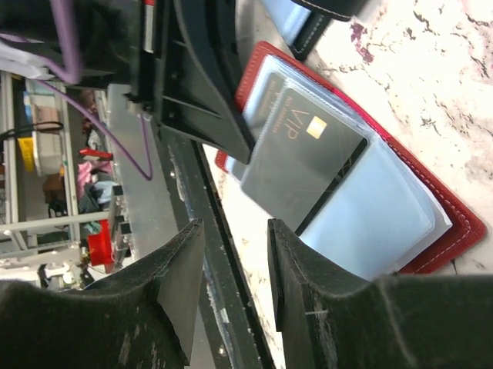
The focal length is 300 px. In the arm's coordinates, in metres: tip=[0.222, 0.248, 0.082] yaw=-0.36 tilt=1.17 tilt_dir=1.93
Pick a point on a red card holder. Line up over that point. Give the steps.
Red card holder: at (467, 231)
Going straight down, the gripper lands at: (328, 211)
Offset right in the image ≈ 0.074 m
Offset up in the image ≈ 0.003 m
Image right, in the arm's axes = (cos(yaw), sin(yaw)) = (cos(-0.36), sin(-0.36)) = (0.936, -0.352)
Image up, in the arm's axes = (-sin(yaw), cos(yaw)) = (0.352, 0.936)
Move = offset right × image right + offset up × image up = 0.074 × (0.936, -0.352) + 0.003 × (0.352, 0.936) = (0.070, -0.023) m
Goal = tip + move = (0.222, 0.248) + (0.070, -0.023) = (0.292, 0.225) m
Distance to move = √(0.070² + (-0.023)²) = 0.074 m
Lined up before moving (within 0.02 m)? 0.074 ≥ 0.02, so no
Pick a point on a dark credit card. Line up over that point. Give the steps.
Dark credit card: at (306, 151)
Going straight down, the gripper lands at: (328, 211)
Offset right in the image ≈ -0.008 m
Offset up in the image ≈ 0.036 m
Image right, in the arm's axes = (cos(yaw), sin(yaw)) = (cos(-0.36), sin(-0.36)) = (0.936, -0.352)
Image up, in the arm's axes = (-sin(yaw), cos(yaw)) = (0.352, 0.936)
Move = offset right × image right + offset up × image up = -0.008 × (0.936, -0.352) + 0.036 × (0.352, 0.936) = (0.005, 0.037) m
Goal = tip + move = (0.222, 0.248) + (0.005, 0.037) = (0.227, 0.285) m
Distance to move = √(0.005² + 0.037²) = 0.037 m
Lined up before moving (within 0.02 m)? 0.037 ≥ 0.02, so no
